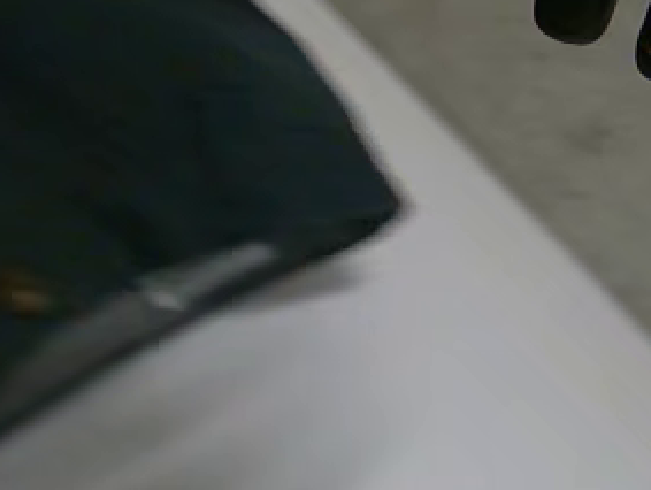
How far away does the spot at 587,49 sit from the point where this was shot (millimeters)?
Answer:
668
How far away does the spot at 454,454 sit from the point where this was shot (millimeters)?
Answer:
390
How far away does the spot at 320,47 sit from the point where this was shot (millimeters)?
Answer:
673
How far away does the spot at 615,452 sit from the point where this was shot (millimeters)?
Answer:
497
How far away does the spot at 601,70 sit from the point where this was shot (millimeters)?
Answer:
666
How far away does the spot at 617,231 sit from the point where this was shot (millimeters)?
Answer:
682
